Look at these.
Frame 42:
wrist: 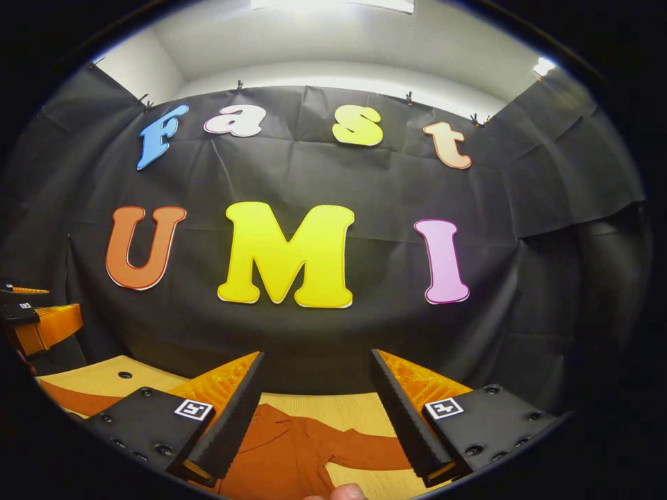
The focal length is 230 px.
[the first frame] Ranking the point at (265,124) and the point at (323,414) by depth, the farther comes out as the point at (265,124).
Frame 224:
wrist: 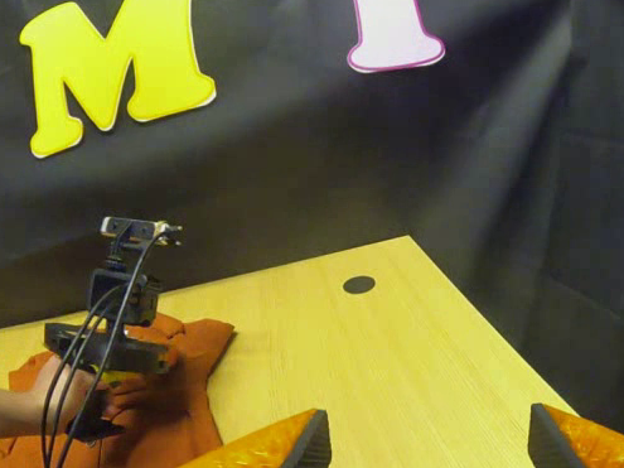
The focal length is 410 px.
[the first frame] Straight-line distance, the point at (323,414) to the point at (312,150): 88.9 cm.
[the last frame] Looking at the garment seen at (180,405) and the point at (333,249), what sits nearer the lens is the garment seen at (180,405).
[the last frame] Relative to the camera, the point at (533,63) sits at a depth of 63.9 cm.
